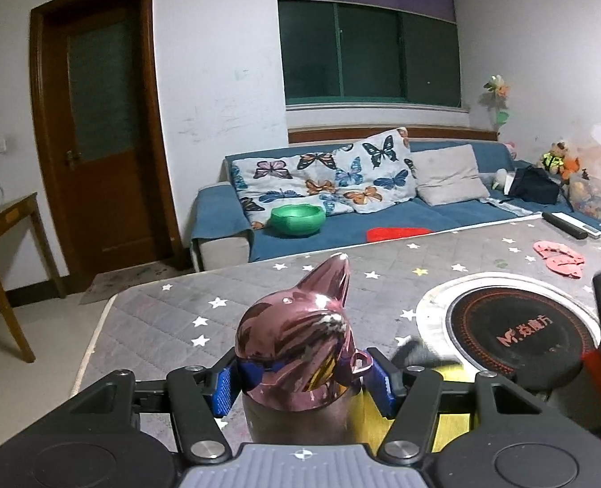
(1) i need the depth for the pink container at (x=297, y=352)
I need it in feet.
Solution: 0.4 feet.
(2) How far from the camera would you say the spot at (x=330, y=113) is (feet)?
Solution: 8.6 feet.
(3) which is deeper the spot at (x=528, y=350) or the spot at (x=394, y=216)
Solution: The spot at (x=394, y=216).
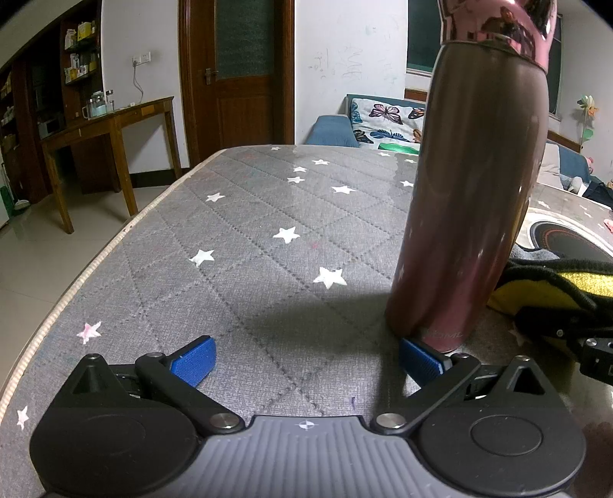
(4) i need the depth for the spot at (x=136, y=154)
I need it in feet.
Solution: 6.6 feet.
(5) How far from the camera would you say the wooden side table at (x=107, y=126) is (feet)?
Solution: 3.8 feet.
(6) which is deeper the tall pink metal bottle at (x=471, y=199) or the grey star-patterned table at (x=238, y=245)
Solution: The grey star-patterned table.
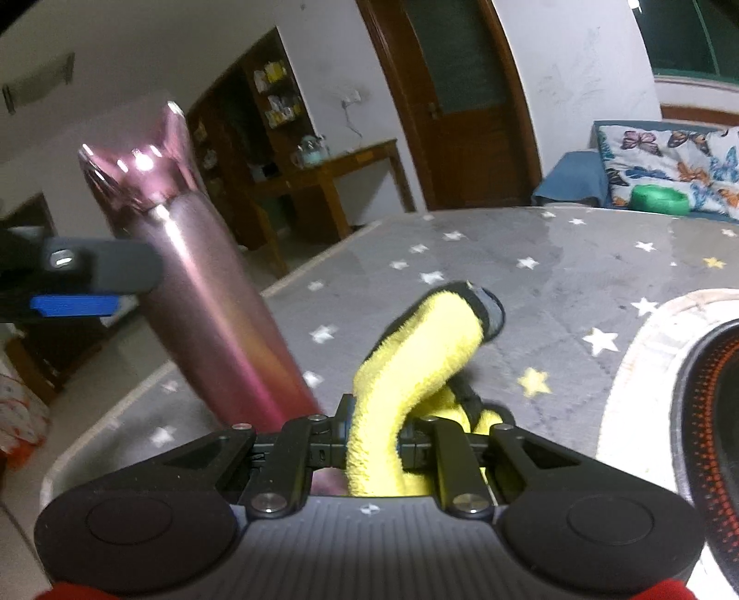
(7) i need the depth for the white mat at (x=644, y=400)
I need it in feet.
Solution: 0.5 feet.
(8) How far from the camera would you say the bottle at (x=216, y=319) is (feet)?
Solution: 0.6 feet.
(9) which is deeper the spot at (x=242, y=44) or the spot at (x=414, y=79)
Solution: The spot at (x=242, y=44).
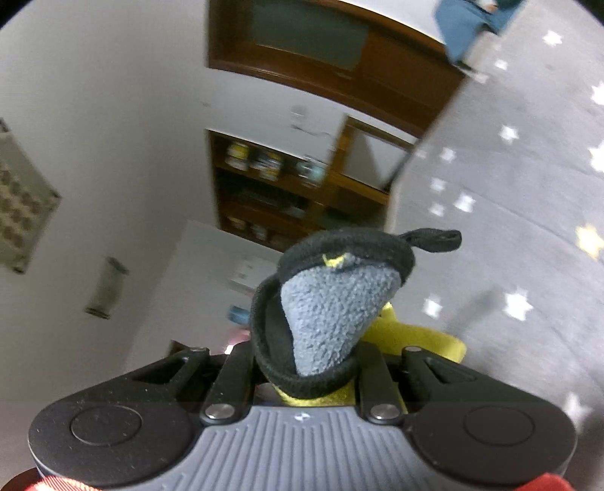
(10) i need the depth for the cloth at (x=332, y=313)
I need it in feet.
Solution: 0.2 feet.
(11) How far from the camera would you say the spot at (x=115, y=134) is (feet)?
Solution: 6.5 feet.
